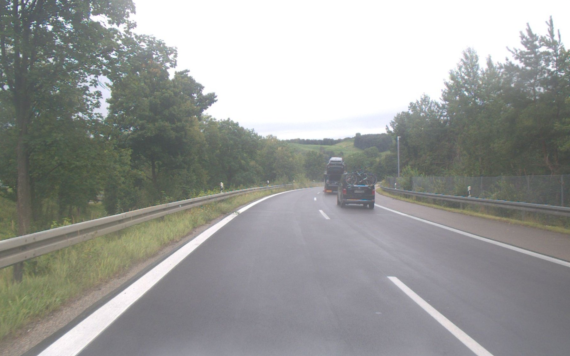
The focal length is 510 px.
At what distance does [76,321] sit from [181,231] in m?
7.59

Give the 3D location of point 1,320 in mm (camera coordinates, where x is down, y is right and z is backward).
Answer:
(1309, -2734, -4942)

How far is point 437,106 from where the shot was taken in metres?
54.6

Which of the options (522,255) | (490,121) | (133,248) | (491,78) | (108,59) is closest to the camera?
(133,248)

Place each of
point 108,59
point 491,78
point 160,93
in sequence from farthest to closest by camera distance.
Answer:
point 491,78, point 160,93, point 108,59

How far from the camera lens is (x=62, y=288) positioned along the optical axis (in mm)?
6410

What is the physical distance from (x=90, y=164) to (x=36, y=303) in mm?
11746

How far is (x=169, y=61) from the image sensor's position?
1679 centimetres

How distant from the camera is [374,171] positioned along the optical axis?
27022 millimetres

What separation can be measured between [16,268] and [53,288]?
0.50 metres

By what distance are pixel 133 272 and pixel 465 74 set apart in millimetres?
32408

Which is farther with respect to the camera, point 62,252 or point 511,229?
point 511,229

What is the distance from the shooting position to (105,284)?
723 centimetres

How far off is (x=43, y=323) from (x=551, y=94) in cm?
2905

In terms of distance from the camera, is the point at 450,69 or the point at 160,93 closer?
the point at 160,93

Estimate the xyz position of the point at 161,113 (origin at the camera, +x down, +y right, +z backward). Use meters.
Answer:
(-3.52, -7.04, -29.16)

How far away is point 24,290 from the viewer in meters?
6.10

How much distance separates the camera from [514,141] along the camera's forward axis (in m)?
29.6

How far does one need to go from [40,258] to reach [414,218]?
1782 cm

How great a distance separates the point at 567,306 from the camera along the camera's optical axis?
6.58m

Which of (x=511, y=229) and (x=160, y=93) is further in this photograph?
(x=160, y=93)

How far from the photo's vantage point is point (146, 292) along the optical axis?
6967 mm

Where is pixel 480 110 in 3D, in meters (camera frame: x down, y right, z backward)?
(-4.47, 13.58, -35.56)
